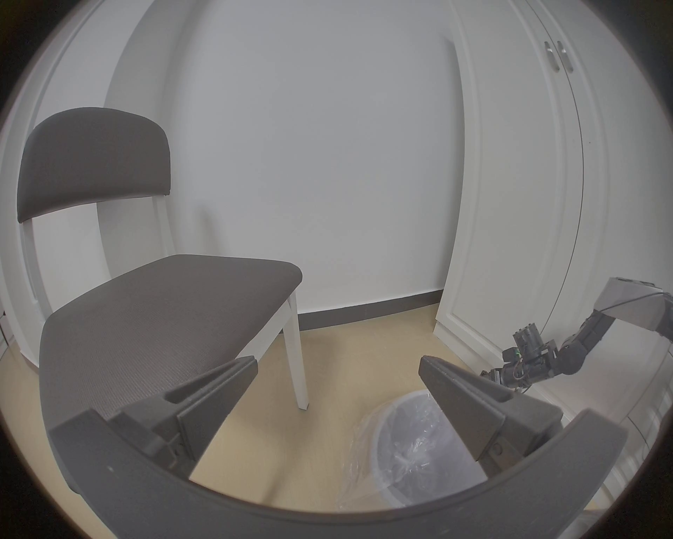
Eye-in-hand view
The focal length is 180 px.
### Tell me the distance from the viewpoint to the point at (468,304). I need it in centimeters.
The depth is 56.4 cm.

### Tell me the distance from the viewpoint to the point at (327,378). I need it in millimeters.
Around 560 mm.

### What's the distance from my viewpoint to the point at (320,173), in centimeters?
58.8 cm or so.

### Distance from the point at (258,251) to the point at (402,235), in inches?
Best guess: 23.6 in.

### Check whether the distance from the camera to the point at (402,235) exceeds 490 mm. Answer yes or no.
Yes.

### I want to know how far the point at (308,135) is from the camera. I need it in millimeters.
About 528 mm from the camera.

